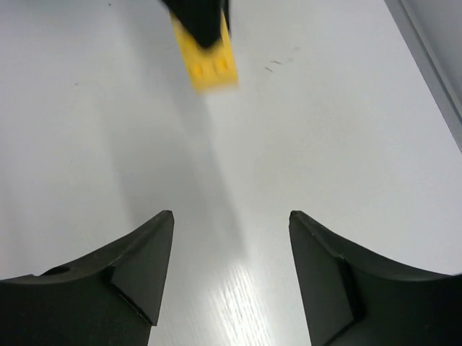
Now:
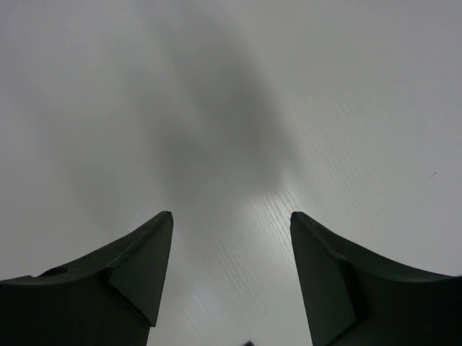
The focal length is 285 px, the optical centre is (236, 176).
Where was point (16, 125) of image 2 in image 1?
[127, 198]
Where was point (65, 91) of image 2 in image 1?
[172, 181]
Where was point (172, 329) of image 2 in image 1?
out of view
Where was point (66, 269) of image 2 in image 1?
on the gripper
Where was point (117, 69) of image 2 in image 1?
[214, 173]
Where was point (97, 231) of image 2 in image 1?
[166, 295]
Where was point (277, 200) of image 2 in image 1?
hidden
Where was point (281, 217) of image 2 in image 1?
hidden
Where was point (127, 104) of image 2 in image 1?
[216, 198]
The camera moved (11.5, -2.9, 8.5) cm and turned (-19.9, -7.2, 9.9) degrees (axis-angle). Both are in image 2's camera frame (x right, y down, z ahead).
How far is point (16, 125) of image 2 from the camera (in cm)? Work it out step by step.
Match in image 1: (127, 198)
Lens distortion: small
Without the rotation = (127, 198) rotated by (19.9, 7.2, -9.9) degrees = (161, 114)
Disparity in x = 161 − 16 = 145 px
Pixels from centre = 161 − 236 = -75 px
Depth = (focal length × move right − pixels from centre × move ahead) ÷ disparity = (285 × 11.5 − (-75) × 8.5) ÷ 145 = (3277.5 − (-637.5)) ÷ 145 = 3915 ÷ 145 = 27.0 cm
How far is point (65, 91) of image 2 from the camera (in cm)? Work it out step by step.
Match in image 1: (172, 181)
Lens distortion: small
Without the rotation = (172, 181) rotated by (19.9, 7.2, -9.9) degrees = (200, 88)
Disparity in x = 200 − 65 = 135 px
Pixels from centre = 200 − 236 = -36 px
Depth = (focal length × move right − pixels from centre × move ahead) ÷ disparity = (285 × 11.5 − (-36) × 8.5) ÷ 135 = (3277.5 − (-306)) ÷ 135 = 3583.5 ÷ 135 = 26.5 cm
